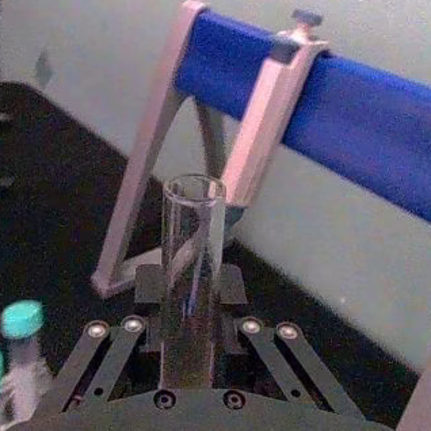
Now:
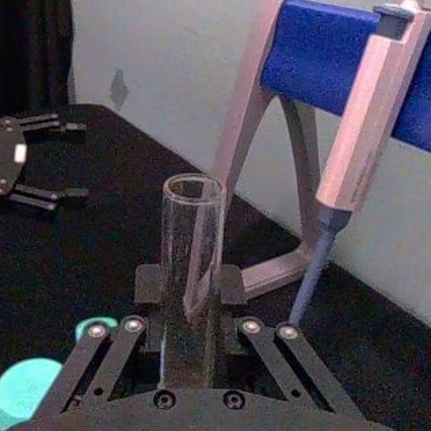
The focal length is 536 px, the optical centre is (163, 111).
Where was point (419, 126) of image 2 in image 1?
[303, 137]
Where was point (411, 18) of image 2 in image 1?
[298, 48]
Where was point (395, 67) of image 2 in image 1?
[284, 87]
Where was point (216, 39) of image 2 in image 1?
[138, 31]
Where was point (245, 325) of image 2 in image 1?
on the gripper
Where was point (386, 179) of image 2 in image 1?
[284, 169]
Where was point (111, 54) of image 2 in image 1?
[36, 35]
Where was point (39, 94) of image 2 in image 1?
out of view
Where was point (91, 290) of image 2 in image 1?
[16, 271]
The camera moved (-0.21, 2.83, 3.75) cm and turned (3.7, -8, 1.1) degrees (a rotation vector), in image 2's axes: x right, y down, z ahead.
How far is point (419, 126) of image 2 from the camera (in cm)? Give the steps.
Match in image 1: (303, 137)
Lens distortion: small
With the camera's turn undone = (303, 137) rotated by (-3.7, 8, -1.1) degrees = (388, 170)
Parallax in y = 170 − 126 = 44 px
Pixels from centre = 170 − 111 = 59 px
Depth = (focal length × move down − pixels from centre × move ahead) / parallax = (536 × 2.83 − 59 × 3.75) / 44 = (1516.88 − 221.25) / 44 = 1295.63 / 44 = 29.4 cm
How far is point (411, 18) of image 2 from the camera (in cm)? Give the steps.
Match in image 1: (298, 48)
Lens distortion: small
With the camera's turn undone = (298, 48) rotated by (-3.7, 8, -1.1) degrees = (379, 77)
Parallax in y = 77 − 18 = 59 px
Pixels from centre = 77 − 111 = -34 px
Depth = (focal length × move down − pixels from centre × move ahead) / parallax = (536 × 2.83 − (-34) × 3.75) / 59 = (1516.88 − (-127.5)) / 59 = 1644.38 / 59 = 27.9 cm
